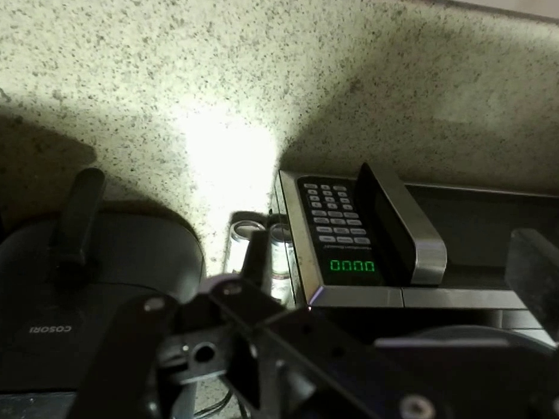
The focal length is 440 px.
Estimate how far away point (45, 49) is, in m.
0.491
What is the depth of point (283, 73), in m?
0.549
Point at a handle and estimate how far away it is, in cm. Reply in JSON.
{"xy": [413, 247], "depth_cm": 41.2}
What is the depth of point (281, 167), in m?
0.616
